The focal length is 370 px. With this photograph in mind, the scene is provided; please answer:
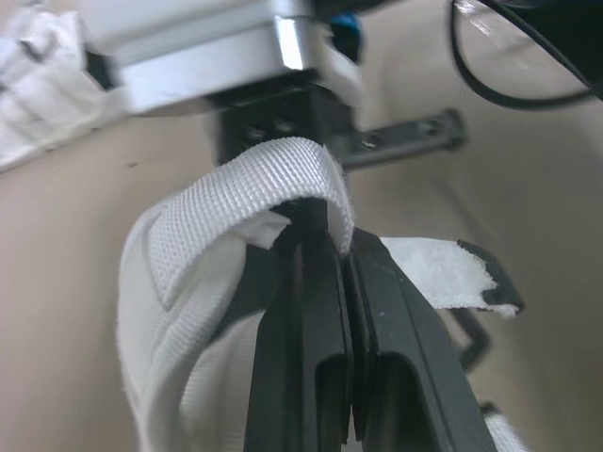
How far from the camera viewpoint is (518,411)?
0.13m

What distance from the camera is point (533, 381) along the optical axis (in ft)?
0.45

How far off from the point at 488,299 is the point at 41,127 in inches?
11.31

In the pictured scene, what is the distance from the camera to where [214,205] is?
0.233ft

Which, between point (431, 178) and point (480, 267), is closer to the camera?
point (480, 267)

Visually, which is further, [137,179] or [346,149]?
[137,179]

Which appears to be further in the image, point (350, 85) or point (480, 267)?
point (350, 85)

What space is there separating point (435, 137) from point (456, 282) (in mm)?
58

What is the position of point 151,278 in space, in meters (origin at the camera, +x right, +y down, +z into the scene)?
(-0.031, 0.011, 0.074)

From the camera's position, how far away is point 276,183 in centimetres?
7.2

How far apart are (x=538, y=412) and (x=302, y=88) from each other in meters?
0.14

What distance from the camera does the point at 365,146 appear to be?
5.24 inches

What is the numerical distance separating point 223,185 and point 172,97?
0.02 metres

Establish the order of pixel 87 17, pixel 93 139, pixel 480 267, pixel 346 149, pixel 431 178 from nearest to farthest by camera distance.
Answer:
pixel 87 17, pixel 480 267, pixel 346 149, pixel 431 178, pixel 93 139

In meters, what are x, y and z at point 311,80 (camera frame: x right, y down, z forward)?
(0.002, -0.039, 0.099)

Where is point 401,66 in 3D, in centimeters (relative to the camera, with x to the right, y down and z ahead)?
(7.2, -11.6, 27.2)

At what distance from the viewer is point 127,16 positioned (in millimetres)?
70

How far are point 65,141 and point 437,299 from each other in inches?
10.97

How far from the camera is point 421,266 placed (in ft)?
0.32

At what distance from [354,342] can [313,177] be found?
0.03m

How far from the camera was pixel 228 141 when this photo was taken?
103 millimetres

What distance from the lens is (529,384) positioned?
0.14 m

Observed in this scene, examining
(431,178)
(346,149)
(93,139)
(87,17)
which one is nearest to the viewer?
(87,17)
